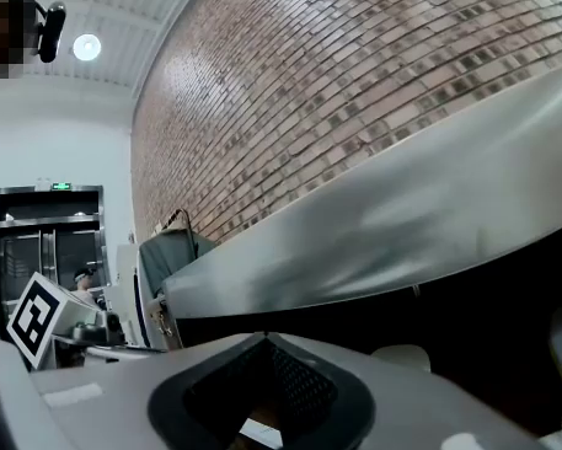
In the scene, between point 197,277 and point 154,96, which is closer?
point 197,277

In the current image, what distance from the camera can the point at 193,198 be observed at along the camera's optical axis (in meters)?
1.274

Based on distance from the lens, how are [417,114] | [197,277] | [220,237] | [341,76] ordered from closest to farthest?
[197,277]
[417,114]
[341,76]
[220,237]

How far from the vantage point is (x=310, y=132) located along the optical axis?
70.1 cm

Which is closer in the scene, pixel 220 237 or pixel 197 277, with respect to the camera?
pixel 197 277

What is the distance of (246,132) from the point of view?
92.0 centimetres

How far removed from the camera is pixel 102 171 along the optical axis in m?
2.562

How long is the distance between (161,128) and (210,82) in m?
1.071

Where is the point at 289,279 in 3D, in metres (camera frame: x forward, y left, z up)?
(0.140, -0.007, -0.042)

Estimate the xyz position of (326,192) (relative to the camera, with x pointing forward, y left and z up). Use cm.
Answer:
(12.2, -3.0, 2.2)

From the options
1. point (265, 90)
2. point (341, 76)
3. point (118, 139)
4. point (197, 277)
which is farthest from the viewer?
point (118, 139)

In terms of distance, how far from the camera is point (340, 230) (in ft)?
0.383

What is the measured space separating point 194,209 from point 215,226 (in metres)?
0.299

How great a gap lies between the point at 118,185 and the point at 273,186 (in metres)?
3.587

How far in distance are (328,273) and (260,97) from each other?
3.333 ft

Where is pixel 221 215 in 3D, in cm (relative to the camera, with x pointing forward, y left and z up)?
(105.7, 34.5, 5.7)

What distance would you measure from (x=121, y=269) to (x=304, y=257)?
2.450 m

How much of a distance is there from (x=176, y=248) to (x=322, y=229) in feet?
3.069

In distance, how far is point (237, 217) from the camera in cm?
96.4

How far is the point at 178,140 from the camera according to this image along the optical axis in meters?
1.456

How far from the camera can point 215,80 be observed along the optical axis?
1.113 m

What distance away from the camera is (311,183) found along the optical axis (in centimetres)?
70.1
